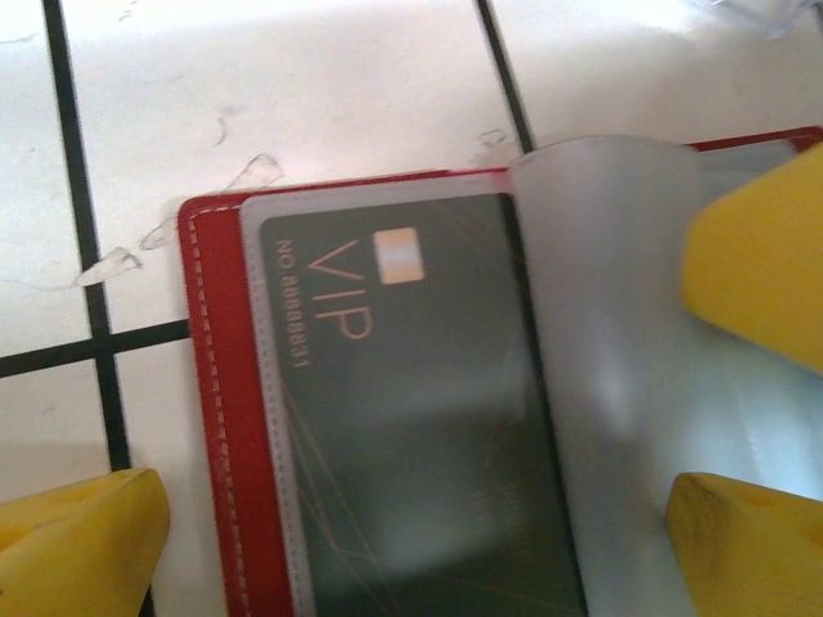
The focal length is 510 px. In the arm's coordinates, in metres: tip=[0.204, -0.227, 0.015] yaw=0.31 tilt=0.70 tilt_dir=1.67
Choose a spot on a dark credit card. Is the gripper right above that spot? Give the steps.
Dark credit card: at (412, 426)
Going straight down, the gripper lands at: (416, 496)
Gap right in the picture: about -0.001 m
Gap up in the picture: about 0.013 m
Picture right, in the arm's axes = (cos(yaw), sin(yaw)) = (cos(0.31), sin(0.31)) = (0.952, 0.305)
Picture up, in the arm's axes = (-sin(yaw), cos(yaw)) = (-0.305, 0.952)
Move = gap right * picture right + gap up * picture up = -0.001 * (0.952, 0.305) + 0.013 * (-0.305, 0.952) = (-0.005, 0.012) m
Goal = tip + move = (0.204, -0.227) + (-0.005, 0.012) = (0.199, -0.215) m
Length of the move = sqrt((-0.005)^2 + 0.012^2) = 0.013 m
Lined up (within 0.02 m)? 0.013 < 0.02, so yes
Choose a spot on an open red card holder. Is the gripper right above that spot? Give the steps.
Open red card holder: at (207, 411)
Going straight down, the gripper lands at: (416, 496)
Gap right in the picture: about -0.039 m
Gap up in the picture: about 0.016 m
Picture right, in the arm's axes = (cos(yaw), sin(yaw)) = (cos(0.31), sin(0.31)) = (0.952, 0.305)
Picture up, in the arm's axes = (-sin(yaw), cos(yaw)) = (-0.305, 0.952)
Move = gap right * picture right + gap up * picture up = -0.039 * (0.952, 0.305) + 0.016 * (-0.305, 0.952) = (-0.042, 0.003) m
Goal = tip + move = (0.204, -0.227) + (-0.042, 0.003) = (0.162, -0.224) m
Length of the move = sqrt((-0.042)^2 + 0.003^2) = 0.042 m
Lined up (within 0.02 m)? 0.042 >= 0.02, so no
